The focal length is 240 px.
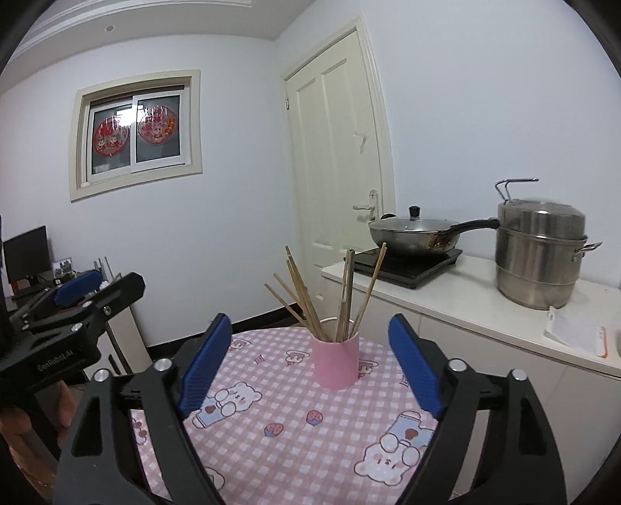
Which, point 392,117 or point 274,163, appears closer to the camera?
point 392,117

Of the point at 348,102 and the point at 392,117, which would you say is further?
the point at 348,102

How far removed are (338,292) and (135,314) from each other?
148.6 centimetres

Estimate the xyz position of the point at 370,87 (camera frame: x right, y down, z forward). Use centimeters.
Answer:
(31.0, -83.2, 96.1)

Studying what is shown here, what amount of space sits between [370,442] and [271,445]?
14.0 cm

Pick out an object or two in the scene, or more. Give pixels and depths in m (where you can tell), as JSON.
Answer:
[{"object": "chopsticks", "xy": [346, 295], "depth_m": 0.321}, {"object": "lidded wok", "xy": [415, 233], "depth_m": 0.609}, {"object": "steel steamer pot", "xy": [540, 256]}, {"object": "white counter", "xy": [466, 311], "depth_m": 0.428}]

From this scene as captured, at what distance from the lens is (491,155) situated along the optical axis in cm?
61.6

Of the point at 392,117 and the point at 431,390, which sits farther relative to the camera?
the point at 392,117

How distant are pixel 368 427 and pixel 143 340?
69.86 inches

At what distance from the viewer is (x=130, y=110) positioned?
1161 mm

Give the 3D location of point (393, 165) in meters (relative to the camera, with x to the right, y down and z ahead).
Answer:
(0.393, -0.410, 1.011)

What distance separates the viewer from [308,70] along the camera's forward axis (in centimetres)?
131.6

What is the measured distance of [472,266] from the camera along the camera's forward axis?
67.5 cm

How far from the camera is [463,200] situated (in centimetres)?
76.7

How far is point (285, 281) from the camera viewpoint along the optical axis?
1.965 meters

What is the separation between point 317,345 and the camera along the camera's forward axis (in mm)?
357

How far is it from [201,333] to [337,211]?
134.0 centimetres

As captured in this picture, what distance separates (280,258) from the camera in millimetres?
1909
